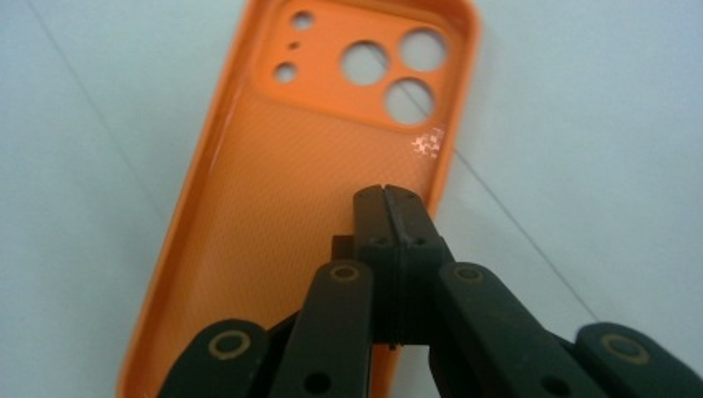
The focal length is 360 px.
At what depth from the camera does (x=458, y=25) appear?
122mm

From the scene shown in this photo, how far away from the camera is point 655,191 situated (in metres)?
0.110

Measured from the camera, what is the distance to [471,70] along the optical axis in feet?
0.392

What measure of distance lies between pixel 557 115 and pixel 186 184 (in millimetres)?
123

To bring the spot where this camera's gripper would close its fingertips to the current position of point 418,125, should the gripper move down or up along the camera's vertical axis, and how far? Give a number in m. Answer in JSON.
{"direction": "up", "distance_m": 0.033}

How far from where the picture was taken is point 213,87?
0.414 ft

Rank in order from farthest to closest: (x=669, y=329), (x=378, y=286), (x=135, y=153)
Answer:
(x=135, y=153), (x=669, y=329), (x=378, y=286)

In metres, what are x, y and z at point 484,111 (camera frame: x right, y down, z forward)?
(0.044, -0.029, 0.118)

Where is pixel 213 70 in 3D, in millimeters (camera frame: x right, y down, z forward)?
(-49, -46, 127)

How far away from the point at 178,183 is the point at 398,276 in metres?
0.086

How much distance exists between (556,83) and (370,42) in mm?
63

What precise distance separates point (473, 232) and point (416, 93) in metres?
0.049

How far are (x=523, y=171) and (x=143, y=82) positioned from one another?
0.134 metres

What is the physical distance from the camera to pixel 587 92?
11.7cm

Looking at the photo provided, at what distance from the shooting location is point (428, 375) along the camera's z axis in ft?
0.344

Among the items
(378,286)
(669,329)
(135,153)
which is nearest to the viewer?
(378,286)

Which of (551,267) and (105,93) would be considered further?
(105,93)

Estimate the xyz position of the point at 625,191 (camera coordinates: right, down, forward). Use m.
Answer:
(0.085, -0.003, 0.111)

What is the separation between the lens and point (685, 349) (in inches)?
4.02

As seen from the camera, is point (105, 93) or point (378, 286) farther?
point (105, 93)

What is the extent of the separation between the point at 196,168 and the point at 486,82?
0.101m

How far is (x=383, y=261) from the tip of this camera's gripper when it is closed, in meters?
0.039

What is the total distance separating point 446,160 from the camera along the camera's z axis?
0.116 m

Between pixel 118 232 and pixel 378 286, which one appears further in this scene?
pixel 118 232

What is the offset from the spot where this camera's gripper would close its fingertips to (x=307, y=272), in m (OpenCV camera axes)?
(-0.022, 0.015, 0.001)

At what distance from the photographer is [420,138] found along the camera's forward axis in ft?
0.385

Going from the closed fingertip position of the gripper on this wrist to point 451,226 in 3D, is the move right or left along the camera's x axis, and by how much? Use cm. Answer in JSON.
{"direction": "right", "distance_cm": 2.3}
